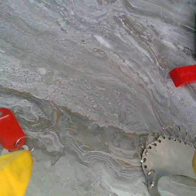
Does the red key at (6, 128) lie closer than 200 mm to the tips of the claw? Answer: yes
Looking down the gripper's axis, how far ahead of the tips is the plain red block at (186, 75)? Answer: 8.2 in
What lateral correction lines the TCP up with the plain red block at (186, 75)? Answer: 5.3 in right
